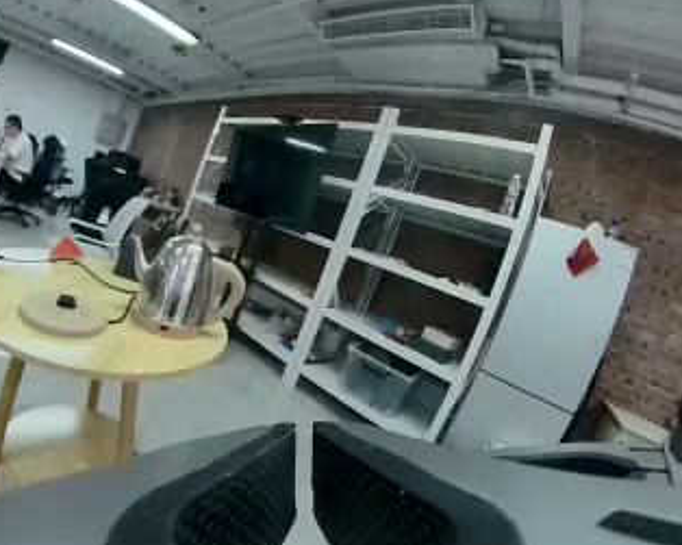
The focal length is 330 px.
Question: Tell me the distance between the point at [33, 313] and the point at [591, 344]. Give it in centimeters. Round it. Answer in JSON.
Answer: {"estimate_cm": 197}

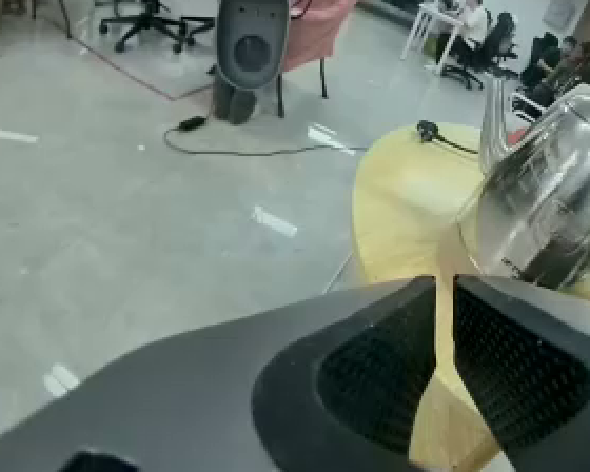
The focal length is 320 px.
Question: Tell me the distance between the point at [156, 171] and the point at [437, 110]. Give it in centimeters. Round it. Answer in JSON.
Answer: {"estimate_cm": 219}

